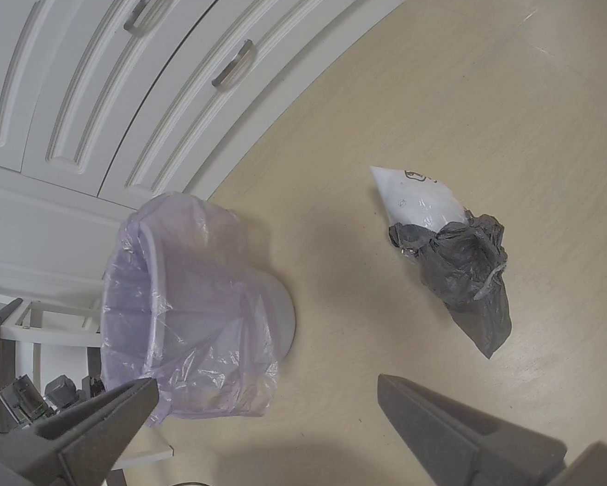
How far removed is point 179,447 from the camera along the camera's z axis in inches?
17.33

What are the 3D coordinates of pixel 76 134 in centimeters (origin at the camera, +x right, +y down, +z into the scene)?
(-41.3, -21.6, 30.4)

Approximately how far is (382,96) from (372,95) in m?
0.02

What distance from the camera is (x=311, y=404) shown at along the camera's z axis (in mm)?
315

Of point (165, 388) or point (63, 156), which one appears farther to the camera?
point (63, 156)

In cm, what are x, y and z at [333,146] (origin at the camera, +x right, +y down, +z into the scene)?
(5.6, -17.2, 41.7)

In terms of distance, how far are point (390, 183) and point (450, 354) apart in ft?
0.68

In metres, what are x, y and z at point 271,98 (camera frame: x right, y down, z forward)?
(-0.059, -0.311, 0.473)

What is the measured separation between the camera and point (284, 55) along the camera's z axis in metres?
0.40

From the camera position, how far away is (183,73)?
0.34 meters

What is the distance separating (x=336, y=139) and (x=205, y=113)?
10.39 inches

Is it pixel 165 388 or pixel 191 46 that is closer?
pixel 165 388

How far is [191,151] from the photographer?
0.47 m

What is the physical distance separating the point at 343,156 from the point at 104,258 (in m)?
0.69

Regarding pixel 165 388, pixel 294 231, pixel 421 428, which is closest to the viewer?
pixel 421 428

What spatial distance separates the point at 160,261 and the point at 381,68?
0.49 meters

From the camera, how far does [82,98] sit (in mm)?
270

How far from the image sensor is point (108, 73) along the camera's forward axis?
269 millimetres

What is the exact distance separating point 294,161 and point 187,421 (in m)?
0.65

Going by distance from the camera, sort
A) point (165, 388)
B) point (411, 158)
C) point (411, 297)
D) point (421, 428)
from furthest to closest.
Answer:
point (411, 158)
point (411, 297)
point (165, 388)
point (421, 428)

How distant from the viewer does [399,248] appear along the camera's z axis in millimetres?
314

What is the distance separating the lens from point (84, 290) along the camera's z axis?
0.59 metres

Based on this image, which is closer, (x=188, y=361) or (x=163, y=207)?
(x=188, y=361)
